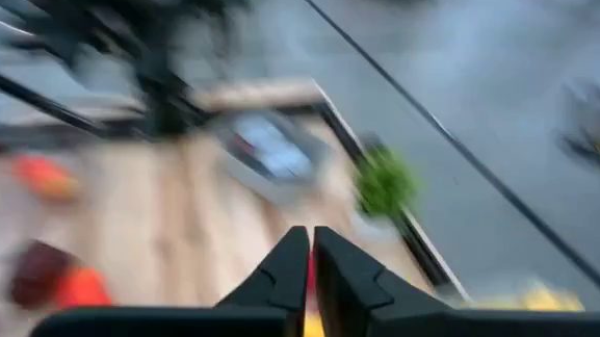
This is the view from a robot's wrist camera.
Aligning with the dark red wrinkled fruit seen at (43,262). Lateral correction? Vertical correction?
0.310 m to the left, then 0.189 m down
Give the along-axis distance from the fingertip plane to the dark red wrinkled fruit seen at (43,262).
~0.266 m
